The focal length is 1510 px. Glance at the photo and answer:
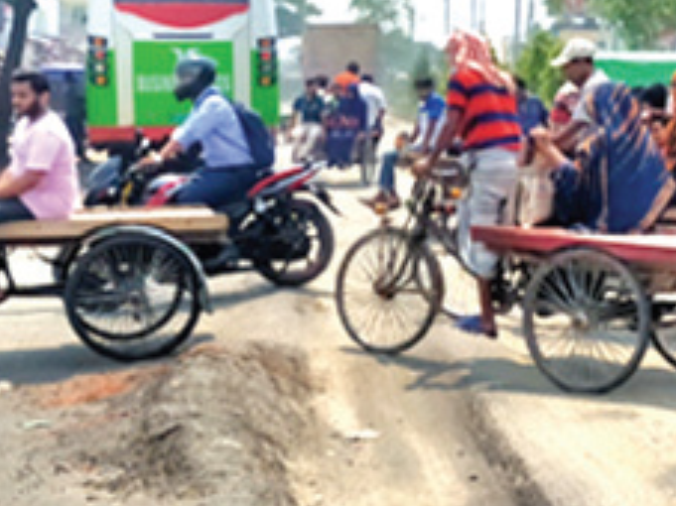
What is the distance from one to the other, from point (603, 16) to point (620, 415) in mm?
41632

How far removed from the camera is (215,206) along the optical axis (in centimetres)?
1026

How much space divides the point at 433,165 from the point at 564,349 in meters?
1.34

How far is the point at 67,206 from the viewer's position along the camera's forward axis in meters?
8.94

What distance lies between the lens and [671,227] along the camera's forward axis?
9.15 metres

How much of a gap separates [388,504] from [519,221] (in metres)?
2.98

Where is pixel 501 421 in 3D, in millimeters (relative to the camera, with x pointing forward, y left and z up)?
(7334, -791, -812)

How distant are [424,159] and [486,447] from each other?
232cm

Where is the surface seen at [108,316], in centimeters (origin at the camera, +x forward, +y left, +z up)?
(891, 135, -38)

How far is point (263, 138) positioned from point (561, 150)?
8.95 ft

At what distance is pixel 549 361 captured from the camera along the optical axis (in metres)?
8.10

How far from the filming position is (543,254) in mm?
8162

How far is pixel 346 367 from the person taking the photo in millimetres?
8851

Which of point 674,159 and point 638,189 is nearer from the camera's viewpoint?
point 638,189

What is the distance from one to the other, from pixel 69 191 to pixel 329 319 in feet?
7.55

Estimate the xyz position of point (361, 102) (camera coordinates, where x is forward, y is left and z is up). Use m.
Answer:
(24.34, -0.38, 2.43)

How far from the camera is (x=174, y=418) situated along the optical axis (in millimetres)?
7033

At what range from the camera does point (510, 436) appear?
7038 millimetres

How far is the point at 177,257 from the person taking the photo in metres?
8.77

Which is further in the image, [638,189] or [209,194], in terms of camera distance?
[209,194]
